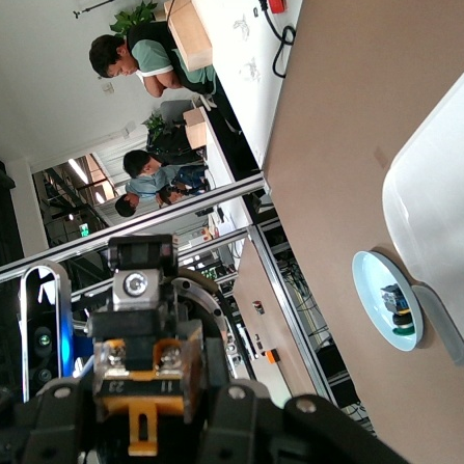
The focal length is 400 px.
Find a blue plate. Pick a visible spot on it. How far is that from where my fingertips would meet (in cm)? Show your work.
Where the fingertips would meet: at (168, 362), depth ≈ 16.4 cm
Blue plate: at (375, 272), depth ≈ 73.0 cm
Forward = object depth - fingertip depth = 73.0 - 16.4 = 56.6 cm
Right of the fingertips ≈ 34.0 cm
Down from the fingertips ≈ 4.2 cm
Total distance = √(forward² + right² + down²) = √(56.6² + 34.0² + 4.2²) = 66.2 cm
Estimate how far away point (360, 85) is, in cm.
58.2
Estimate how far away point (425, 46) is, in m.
0.434
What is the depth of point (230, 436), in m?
0.090
